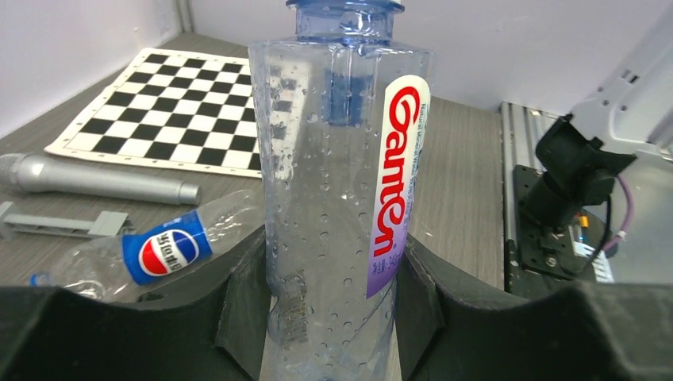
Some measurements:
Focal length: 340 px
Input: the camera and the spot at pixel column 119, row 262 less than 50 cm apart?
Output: yes
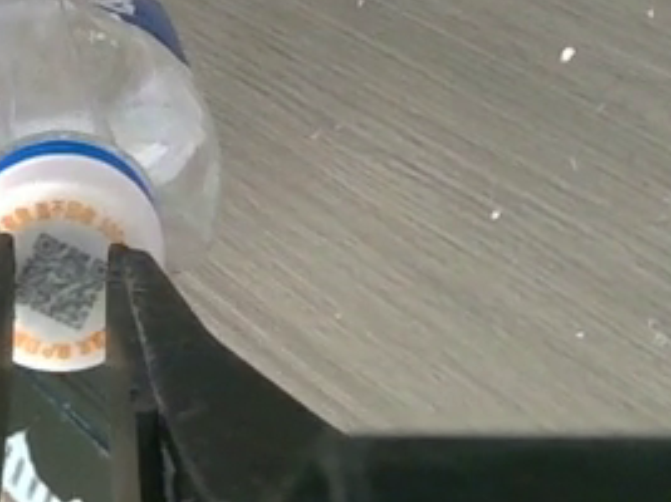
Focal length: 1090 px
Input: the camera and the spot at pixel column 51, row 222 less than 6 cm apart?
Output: no
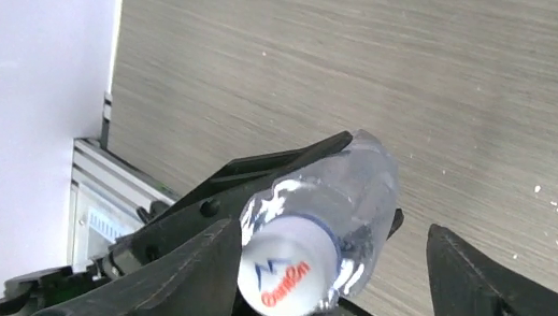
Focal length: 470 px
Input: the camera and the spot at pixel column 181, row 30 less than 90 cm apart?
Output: yes
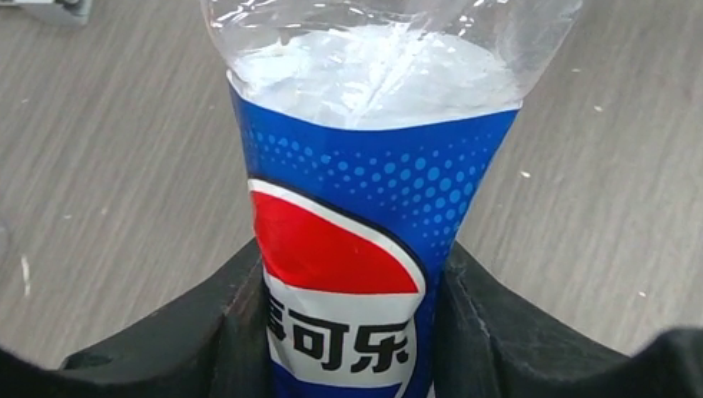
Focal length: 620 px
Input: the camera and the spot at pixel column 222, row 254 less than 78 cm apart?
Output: yes
